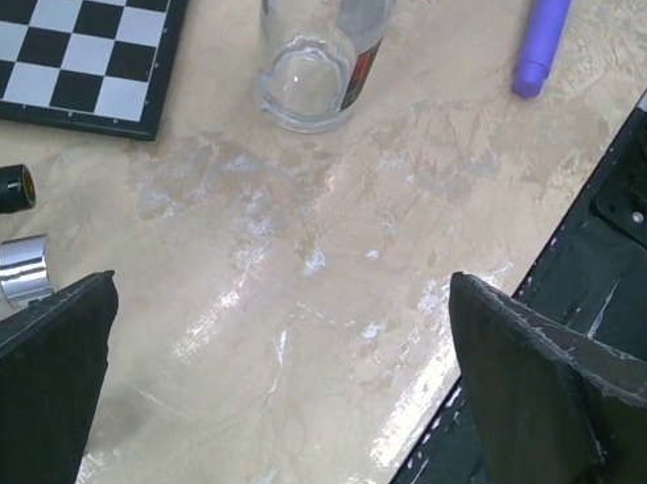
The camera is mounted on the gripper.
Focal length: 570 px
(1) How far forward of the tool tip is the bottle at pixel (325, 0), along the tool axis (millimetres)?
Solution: 249 mm
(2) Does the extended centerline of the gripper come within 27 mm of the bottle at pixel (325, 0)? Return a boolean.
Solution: false
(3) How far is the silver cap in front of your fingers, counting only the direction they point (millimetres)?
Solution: 73 mm
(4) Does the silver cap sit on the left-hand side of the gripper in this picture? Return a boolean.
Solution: true
